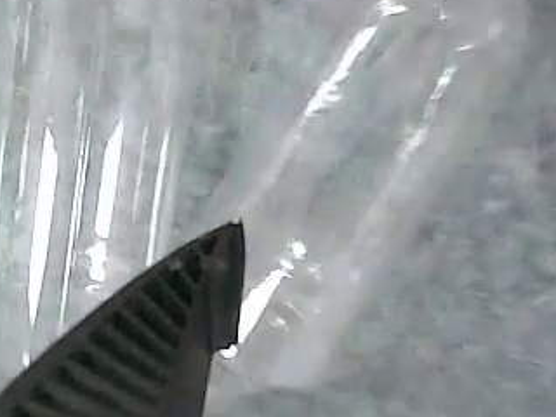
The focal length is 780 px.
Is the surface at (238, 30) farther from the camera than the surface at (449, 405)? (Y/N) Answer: N
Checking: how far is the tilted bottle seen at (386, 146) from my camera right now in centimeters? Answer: 18.9 centimetres
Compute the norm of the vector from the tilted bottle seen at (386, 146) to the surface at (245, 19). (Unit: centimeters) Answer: 4.5 centimetres
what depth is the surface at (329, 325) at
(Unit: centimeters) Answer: 20.5 centimetres
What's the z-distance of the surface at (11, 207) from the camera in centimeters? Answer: 19.7 centimetres
